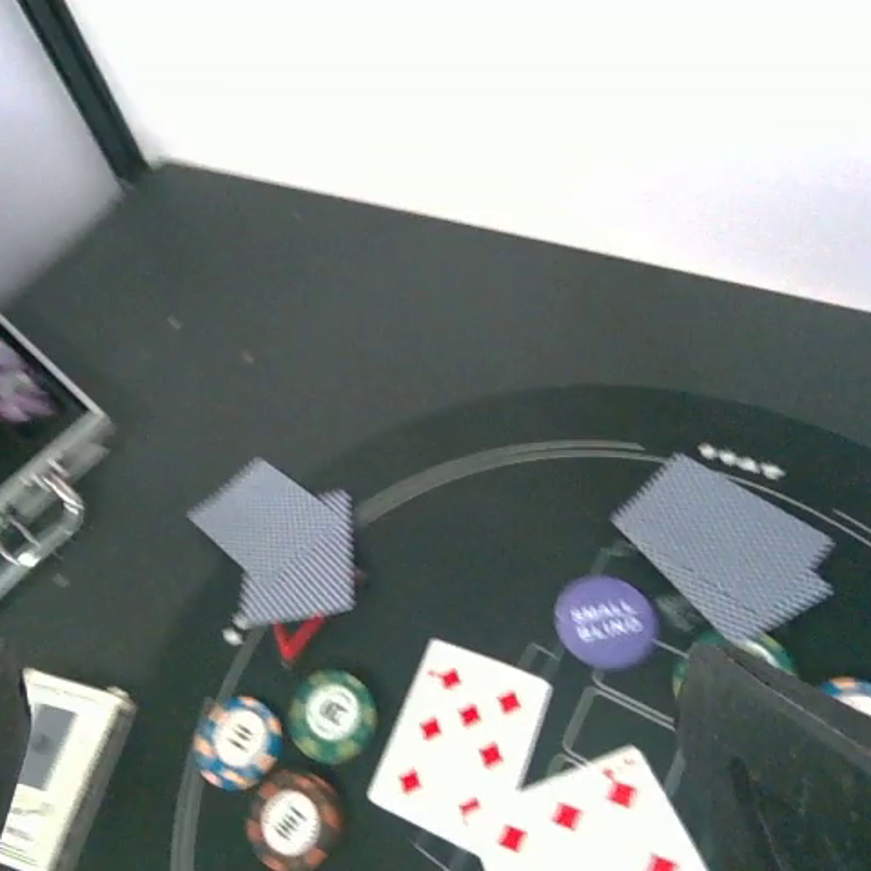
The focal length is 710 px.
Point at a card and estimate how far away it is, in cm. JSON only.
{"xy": [458, 752], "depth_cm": 33.8}
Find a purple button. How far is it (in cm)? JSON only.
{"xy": [606, 625], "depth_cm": 35.3}
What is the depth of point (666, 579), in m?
0.36
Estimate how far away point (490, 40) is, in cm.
43.2
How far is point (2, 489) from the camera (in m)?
0.47
